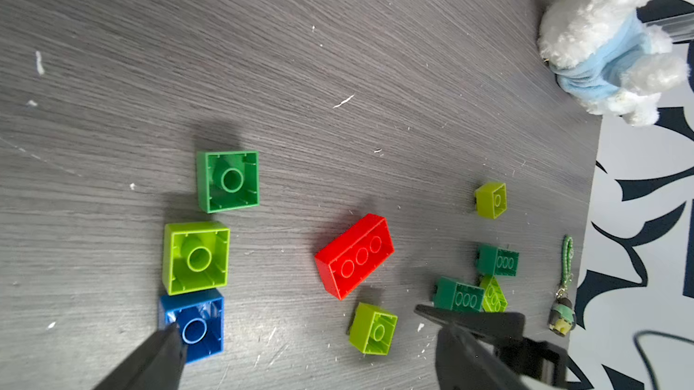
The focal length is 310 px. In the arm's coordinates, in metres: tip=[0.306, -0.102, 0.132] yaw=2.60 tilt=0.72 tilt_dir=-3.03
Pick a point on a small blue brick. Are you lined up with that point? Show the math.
Small blue brick: pixel (193, 308)
Where the gripper would land, going straight down: (203, 259)
Offset right in the picture ≈ -0.005 m
Offset up in the picture ≈ -0.027 m
Picture right, in the arm's axes = (cos(yaw), sin(yaw)) = (cos(2.60), sin(2.60)) = (-0.857, 0.516)
Picture up, in the arm's axes = (-sin(yaw), cos(yaw)) = (-0.516, -0.857)
Move = offset right × picture right + offset up × picture up = -0.005 × (-0.857, 0.516) + (-0.027) × (-0.516, -0.857) = (0.018, 0.021) m
Target = tip + move = (0.306, -0.102) + (0.018, 0.021) = (0.324, -0.081) m
Distance to move = √(0.018² + 0.021²) = 0.028 m
Lined up (within 0.02 m)? 0.028 ≥ 0.02, so no
